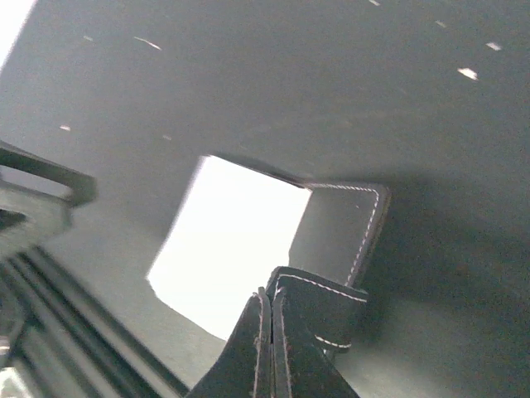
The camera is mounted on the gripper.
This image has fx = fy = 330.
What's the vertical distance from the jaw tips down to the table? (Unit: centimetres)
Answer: 8.8 centimeters
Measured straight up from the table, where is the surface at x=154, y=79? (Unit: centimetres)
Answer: 0.0 centimeters
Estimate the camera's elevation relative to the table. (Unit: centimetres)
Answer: 17.8 centimeters
